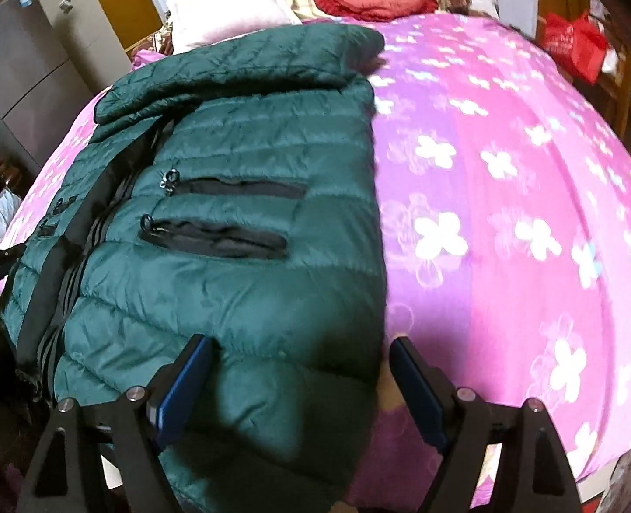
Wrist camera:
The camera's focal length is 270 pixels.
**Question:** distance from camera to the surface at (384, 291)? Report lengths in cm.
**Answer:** It's roughly 13.1 cm from the lens.

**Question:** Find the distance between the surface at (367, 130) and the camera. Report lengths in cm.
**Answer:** Maybe 18.9 cm.

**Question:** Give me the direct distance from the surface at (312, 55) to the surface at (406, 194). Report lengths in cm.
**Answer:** Approximately 17.8 cm.

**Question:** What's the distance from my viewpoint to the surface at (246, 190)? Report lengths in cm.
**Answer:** Roughly 16.4 cm from the viewpoint.

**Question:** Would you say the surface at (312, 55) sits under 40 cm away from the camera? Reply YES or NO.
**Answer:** YES.

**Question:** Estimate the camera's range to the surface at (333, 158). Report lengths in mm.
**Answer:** Roughly 167 mm.

